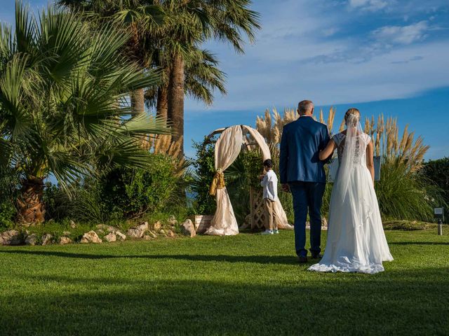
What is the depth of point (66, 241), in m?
11.48
